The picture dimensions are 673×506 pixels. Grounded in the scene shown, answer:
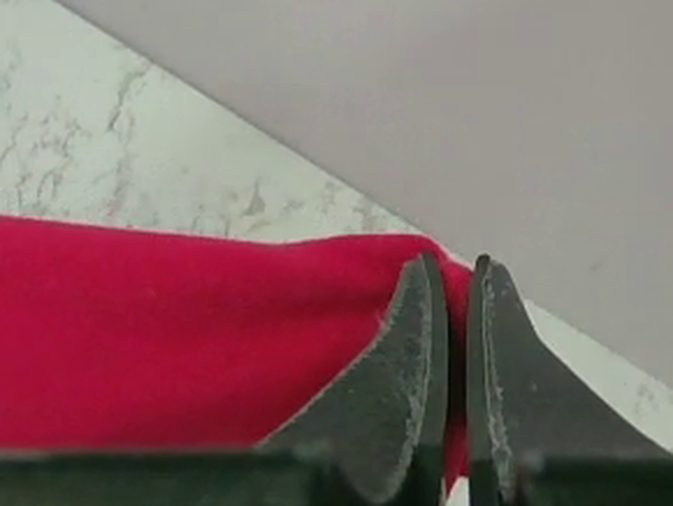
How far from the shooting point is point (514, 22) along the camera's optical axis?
2.283 feet

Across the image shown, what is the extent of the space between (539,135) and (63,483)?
74.6cm

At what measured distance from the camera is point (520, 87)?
2.397 feet

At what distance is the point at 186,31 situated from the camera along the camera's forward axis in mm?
866

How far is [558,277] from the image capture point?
842 millimetres

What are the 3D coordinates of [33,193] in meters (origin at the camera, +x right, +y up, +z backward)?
(-0.243, 0.050, -0.779)

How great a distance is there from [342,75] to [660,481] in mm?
795

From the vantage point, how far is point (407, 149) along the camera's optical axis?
0.831 m

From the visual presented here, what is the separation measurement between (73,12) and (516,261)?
0.496 metres

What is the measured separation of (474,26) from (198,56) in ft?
0.959

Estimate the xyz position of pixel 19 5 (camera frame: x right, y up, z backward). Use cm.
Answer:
(-30.0, 23.8, -89.9)

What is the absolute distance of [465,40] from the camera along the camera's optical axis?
0.727m

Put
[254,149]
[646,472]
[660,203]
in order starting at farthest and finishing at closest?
[254,149], [660,203], [646,472]

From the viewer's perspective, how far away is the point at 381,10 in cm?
74.8

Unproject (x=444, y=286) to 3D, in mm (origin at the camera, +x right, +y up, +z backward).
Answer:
(16, -5, -135)

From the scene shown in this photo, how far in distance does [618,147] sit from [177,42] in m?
0.430

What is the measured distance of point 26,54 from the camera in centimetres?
86.5

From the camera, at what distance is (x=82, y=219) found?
0.778 m

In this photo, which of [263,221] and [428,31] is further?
[263,221]

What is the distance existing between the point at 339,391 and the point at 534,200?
0.726 meters

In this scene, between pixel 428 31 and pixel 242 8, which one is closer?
pixel 428 31

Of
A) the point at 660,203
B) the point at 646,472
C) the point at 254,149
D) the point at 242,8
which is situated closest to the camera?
the point at 646,472
